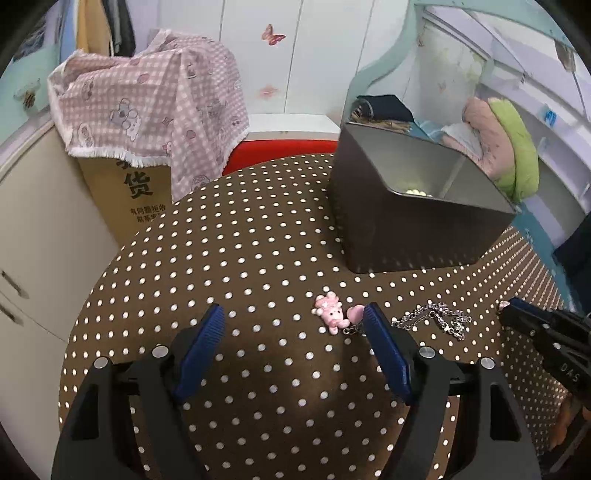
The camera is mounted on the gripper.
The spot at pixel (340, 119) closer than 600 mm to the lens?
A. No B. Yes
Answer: A
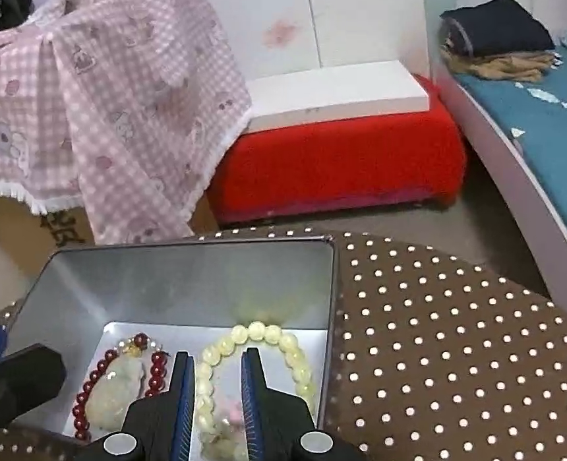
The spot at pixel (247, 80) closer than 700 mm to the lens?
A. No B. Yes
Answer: A
